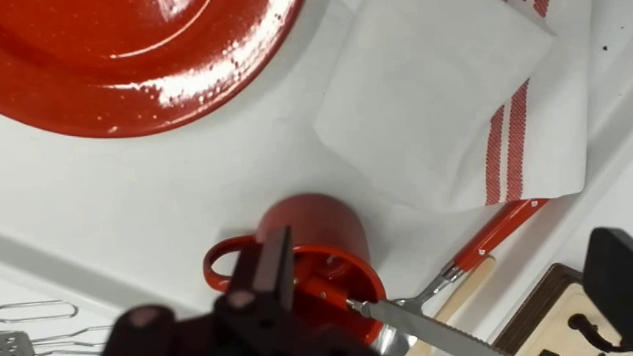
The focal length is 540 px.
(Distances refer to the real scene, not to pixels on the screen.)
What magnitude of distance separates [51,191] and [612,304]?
35.3 cm

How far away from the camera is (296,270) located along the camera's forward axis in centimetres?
34.2

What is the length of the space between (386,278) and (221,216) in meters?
0.13

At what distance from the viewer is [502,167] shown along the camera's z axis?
312mm

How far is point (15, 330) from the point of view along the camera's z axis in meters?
0.43

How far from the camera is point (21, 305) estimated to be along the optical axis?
41.8cm

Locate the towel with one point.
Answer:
(423, 80)

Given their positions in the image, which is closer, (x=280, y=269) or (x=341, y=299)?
(x=280, y=269)

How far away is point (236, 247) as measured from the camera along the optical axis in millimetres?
373

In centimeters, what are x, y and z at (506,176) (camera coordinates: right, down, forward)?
(11.2, -0.1, 31.5)

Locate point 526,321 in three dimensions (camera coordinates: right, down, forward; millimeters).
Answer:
(153, 104, 387)

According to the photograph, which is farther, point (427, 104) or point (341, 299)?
point (341, 299)

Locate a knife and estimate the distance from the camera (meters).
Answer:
(446, 337), 0.279 meters

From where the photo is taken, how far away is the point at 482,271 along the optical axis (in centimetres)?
39.1

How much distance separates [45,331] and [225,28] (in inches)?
11.16

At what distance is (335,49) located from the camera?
1.110 ft

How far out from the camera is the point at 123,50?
1.101 ft

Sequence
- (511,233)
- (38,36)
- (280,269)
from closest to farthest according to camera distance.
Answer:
(280,269) → (38,36) → (511,233)

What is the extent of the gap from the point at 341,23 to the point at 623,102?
18.9 centimetres

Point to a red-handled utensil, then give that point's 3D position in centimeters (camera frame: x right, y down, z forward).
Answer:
(496, 233), at (12.6, 3.9, 37.2)
